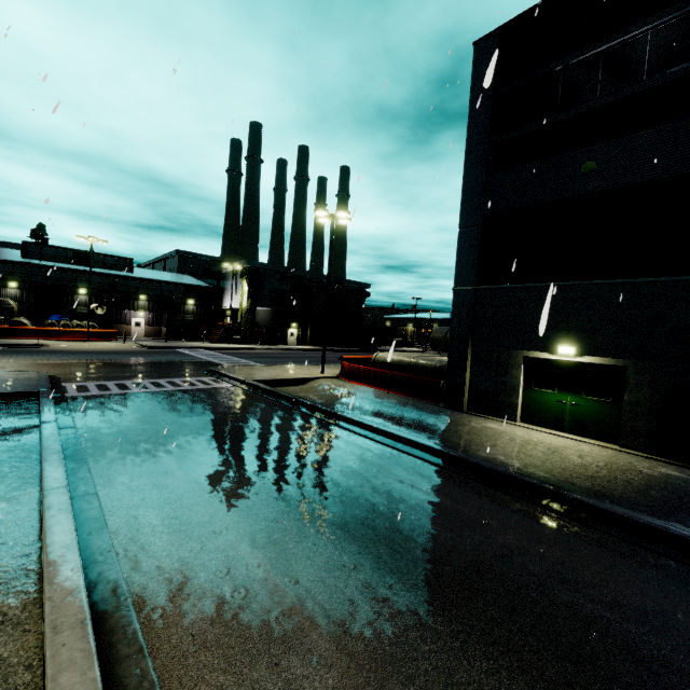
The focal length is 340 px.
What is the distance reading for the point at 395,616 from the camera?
3918mm

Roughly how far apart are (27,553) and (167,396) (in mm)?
9729

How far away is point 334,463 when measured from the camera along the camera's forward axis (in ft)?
27.0

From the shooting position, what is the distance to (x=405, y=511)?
623cm

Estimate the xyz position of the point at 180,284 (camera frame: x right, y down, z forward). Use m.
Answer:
(-22.49, -8.33, 47.19)

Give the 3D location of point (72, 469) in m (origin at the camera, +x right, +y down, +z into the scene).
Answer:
(-5.37, 2.46, 6.81)

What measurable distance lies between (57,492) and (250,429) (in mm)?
5151

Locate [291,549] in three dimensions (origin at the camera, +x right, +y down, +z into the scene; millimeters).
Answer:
(-767, 2938, 4961)

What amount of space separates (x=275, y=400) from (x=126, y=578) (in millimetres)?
10045

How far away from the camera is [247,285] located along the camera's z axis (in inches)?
1709

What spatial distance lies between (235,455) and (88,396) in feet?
28.0

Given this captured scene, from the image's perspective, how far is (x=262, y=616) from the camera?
12.5 feet

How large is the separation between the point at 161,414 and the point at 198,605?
862 centimetres

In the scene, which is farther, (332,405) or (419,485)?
(332,405)

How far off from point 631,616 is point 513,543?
1528mm

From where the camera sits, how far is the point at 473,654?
351cm

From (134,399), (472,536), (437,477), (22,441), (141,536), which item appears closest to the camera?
(141,536)

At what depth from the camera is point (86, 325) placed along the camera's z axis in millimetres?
36312

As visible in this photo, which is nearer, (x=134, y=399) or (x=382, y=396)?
(x=134, y=399)

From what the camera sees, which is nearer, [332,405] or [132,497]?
[132,497]

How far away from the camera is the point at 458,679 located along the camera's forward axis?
3242 millimetres

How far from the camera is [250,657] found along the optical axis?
332cm

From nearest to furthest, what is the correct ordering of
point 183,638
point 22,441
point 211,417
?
1. point 183,638
2. point 22,441
3. point 211,417
